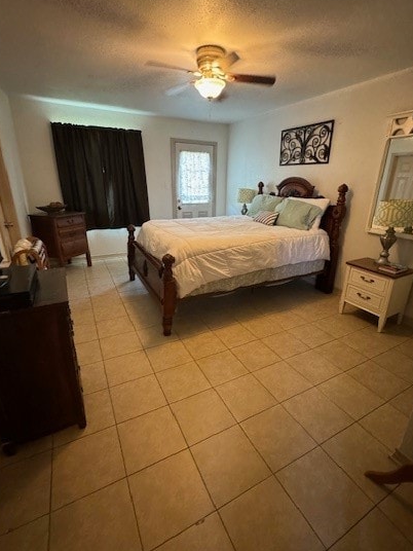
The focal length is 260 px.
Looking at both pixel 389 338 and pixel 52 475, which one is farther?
pixel 389 338

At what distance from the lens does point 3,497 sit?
1.28 meters

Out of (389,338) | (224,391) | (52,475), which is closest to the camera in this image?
(52,475)

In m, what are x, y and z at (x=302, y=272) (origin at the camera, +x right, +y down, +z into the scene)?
(1.17, -0.03, 3.18)

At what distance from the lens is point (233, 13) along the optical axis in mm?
1645

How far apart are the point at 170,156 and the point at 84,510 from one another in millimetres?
4728

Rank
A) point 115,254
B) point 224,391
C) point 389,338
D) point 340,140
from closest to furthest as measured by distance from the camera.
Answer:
point 224,391, point 389,338, point 340,140, point 115,254

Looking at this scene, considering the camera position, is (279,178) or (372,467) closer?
(372,467)

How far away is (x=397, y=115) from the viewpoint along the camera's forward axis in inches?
98.0

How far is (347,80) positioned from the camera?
2.70m

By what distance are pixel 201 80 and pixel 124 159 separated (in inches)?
102

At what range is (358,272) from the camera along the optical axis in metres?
2.67

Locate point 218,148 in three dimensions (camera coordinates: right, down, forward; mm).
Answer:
(238, -2441, 5047)

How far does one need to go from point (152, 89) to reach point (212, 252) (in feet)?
7.10

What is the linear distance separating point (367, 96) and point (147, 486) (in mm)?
3828

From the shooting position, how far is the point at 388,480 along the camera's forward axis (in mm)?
1233

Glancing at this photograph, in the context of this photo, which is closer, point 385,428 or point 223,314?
point 385,428

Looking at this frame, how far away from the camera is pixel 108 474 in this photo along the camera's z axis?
1367mm

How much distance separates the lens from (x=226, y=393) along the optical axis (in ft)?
6.14

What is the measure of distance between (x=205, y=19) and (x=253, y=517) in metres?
2.82

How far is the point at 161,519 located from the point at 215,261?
6.00ft

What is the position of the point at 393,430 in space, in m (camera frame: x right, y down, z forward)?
(1.15, 0.94, 1.59)

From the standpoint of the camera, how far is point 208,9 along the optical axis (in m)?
1.62
